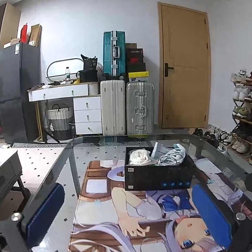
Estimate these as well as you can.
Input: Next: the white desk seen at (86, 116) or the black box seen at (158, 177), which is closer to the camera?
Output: the black box
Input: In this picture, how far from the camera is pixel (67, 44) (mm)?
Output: 1994 mm
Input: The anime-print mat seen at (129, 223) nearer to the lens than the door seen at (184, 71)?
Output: yep
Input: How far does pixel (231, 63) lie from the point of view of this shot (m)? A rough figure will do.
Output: 1.71 m
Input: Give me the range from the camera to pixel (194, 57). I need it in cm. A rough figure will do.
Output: 217 cm
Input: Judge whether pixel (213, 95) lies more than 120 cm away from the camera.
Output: yep
